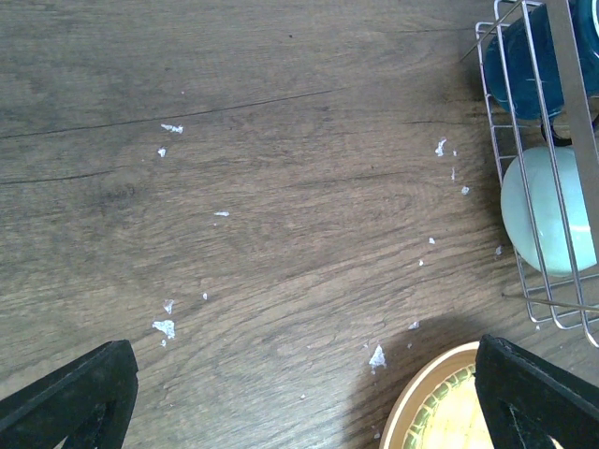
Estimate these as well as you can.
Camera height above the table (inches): 11
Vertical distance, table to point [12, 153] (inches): 0
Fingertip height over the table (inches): 7
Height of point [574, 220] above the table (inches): 3
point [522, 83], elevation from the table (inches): 2
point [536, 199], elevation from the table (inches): 2
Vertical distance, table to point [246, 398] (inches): 0
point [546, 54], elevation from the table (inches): 3
